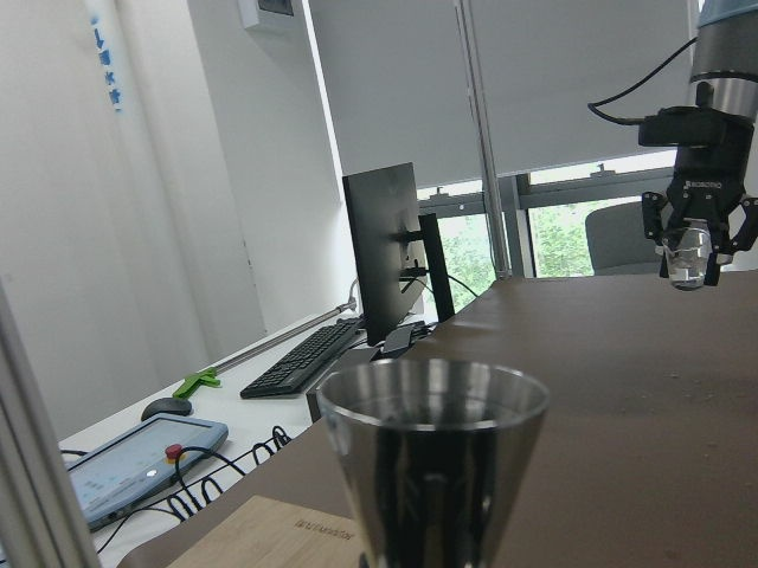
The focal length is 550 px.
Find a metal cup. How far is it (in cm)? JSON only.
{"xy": [432, 438], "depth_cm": 9.6}
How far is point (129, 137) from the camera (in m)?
2.45
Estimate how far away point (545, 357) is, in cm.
91.0
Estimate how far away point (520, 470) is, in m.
0.11
